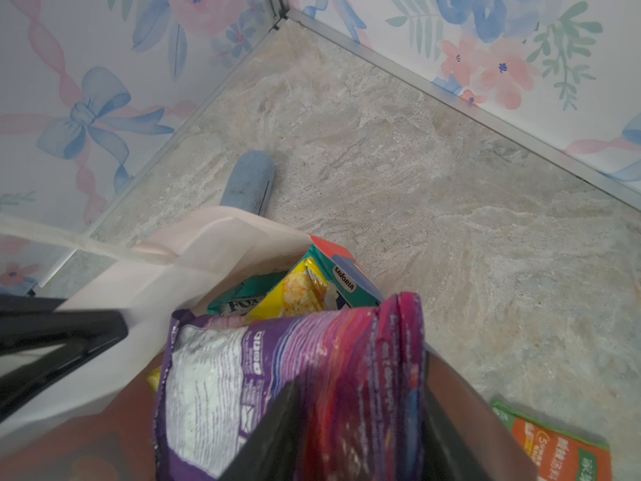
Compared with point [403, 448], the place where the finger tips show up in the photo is higher.
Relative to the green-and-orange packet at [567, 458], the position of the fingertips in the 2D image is higher.
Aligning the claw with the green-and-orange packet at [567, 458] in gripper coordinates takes 23.4 centimeters right and 24.5 centimeters down.
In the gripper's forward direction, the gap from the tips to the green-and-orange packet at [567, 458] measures 10.0 centimeters.
